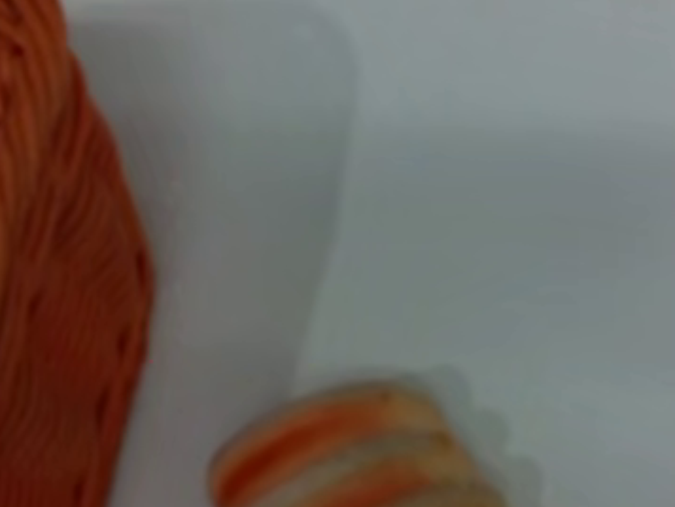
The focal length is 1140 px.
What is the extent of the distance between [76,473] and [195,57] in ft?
0.468

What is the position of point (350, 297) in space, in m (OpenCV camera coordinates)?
(0.004, 0.012, 0.317)

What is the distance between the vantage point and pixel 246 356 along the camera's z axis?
0.324 m

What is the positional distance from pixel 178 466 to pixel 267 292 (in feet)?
0.183

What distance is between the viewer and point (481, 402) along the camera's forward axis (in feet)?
0.959

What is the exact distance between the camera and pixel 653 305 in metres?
0.285

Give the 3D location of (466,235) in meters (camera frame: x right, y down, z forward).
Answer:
(0.035, -0.005, 0.310)

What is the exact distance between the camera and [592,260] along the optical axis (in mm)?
294

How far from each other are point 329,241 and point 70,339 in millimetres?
82

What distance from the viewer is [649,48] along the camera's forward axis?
0.308m

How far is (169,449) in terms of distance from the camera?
324 millimetres

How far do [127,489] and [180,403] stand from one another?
2.9 centimetres

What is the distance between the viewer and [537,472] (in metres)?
0.281

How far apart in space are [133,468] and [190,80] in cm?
12.3

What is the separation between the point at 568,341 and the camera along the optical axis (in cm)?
28.9

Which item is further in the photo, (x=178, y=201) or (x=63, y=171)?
(x=178, y=201)

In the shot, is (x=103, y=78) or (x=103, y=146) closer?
(x=103, y=146)

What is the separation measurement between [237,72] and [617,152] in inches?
4.80

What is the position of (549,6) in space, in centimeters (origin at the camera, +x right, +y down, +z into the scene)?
(5.8, -6.8, 32.3)

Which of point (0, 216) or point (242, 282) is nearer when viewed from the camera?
point (0, 216)

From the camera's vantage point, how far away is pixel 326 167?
33.4 cm
